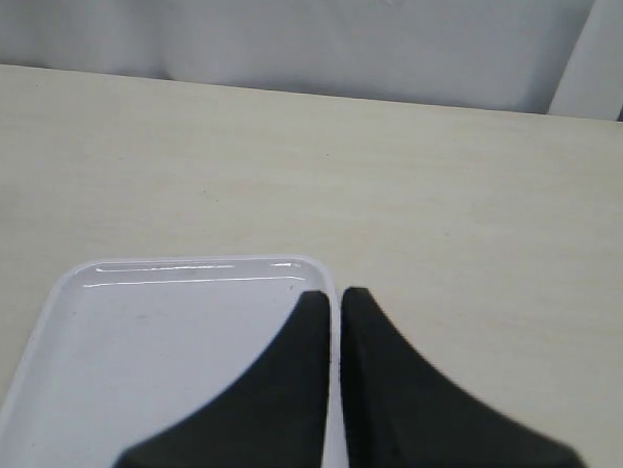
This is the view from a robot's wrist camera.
the surface at (x=365, y=217) or the surface at (x=62, y=334) nearer to camera -> the surface at (x=62, y=334)
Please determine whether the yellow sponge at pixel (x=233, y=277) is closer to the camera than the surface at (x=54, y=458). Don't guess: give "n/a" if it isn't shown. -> n/a
At which pixel can you see the tray, and how far away, in centimetres? Don't guess: give "n/a" if it isn't shown. -> (x=174, y=333), 35.5 cm
The surface at (x=526, y=96): more than 100 cm from the lens or not? -> no
